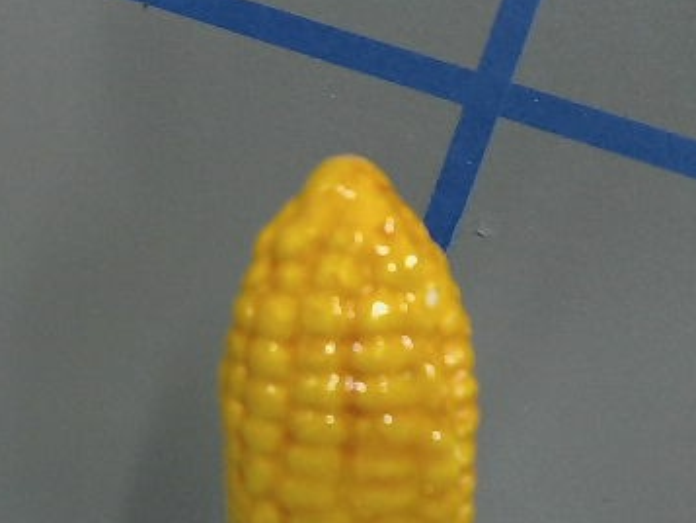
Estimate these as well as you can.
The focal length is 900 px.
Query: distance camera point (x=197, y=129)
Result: 264 mm
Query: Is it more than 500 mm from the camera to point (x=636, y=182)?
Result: no
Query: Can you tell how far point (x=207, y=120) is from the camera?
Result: 263 mm
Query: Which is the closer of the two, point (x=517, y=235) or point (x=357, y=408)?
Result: point (x=357, y=408)
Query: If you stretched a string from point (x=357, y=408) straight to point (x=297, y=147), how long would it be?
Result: 151 mm
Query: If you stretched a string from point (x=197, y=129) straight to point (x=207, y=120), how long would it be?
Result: 4 mm
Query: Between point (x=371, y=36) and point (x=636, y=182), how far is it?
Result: 86 mm
